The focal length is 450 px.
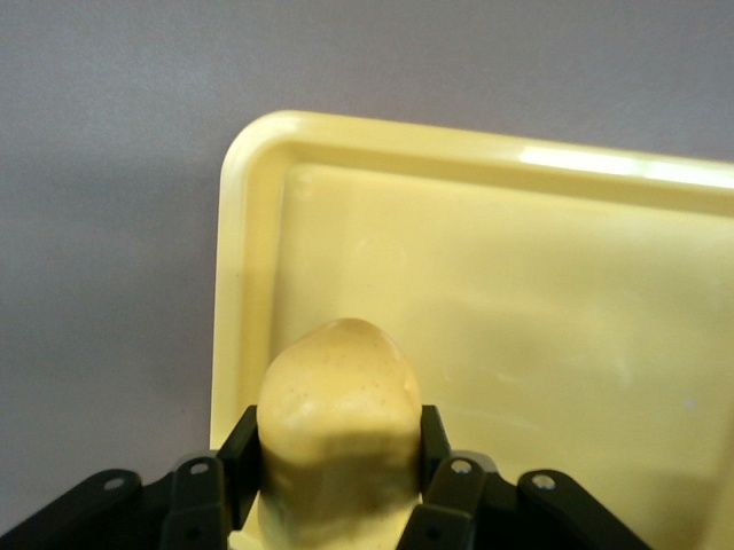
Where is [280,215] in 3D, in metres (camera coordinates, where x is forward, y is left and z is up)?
(0.254, 0.051, 0.037)

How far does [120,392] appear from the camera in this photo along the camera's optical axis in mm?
288

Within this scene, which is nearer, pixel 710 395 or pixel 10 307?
pixel 710 395

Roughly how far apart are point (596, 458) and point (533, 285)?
0.376 ft

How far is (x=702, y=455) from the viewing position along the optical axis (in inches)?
10.14

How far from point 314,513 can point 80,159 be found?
9.60 inches

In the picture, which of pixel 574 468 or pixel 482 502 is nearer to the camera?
pixel 482 502

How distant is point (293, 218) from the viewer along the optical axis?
0.254m

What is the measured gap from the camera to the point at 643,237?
0.238 meters

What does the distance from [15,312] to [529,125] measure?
0.332m

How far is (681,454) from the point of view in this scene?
0.259 m

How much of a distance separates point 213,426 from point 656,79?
0.306m

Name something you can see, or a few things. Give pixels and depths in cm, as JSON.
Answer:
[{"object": "potato", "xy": [338, 430], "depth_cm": 12.2}]

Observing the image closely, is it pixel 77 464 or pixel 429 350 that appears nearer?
pixel 429 350

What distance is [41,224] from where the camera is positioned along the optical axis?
0.268m

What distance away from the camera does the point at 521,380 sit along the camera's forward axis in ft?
0.855

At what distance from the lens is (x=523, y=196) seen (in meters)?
0.241

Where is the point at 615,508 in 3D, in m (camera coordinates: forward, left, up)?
(0.270, -0.150, -0.140)
